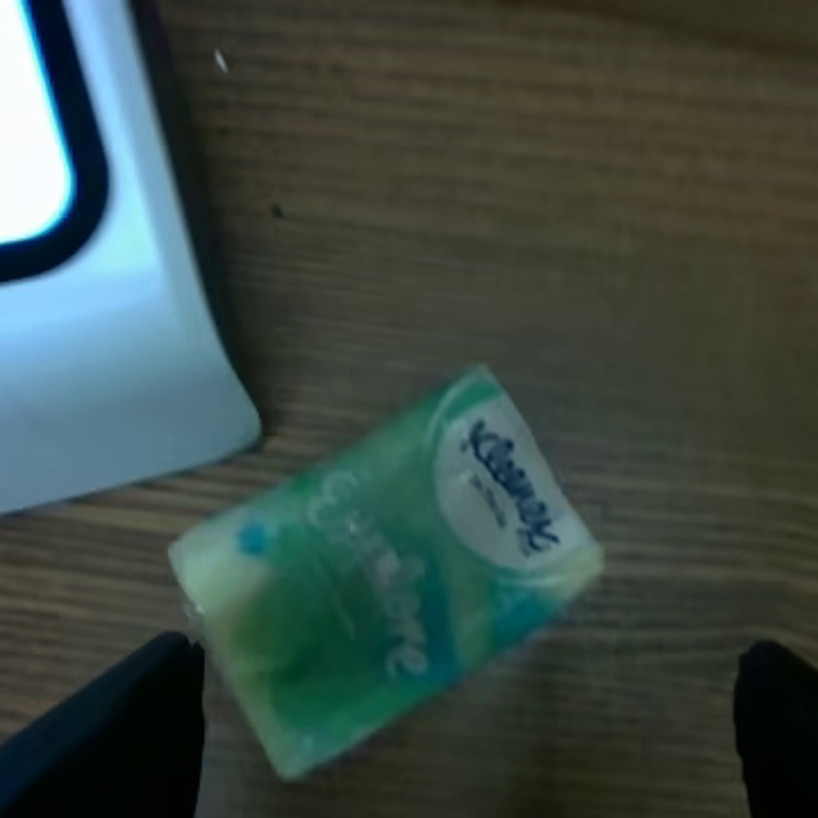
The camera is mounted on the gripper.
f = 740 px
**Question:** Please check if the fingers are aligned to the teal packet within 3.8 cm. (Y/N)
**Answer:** Y

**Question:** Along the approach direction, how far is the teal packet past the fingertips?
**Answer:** The teal packet is 4.5 cm ahead.

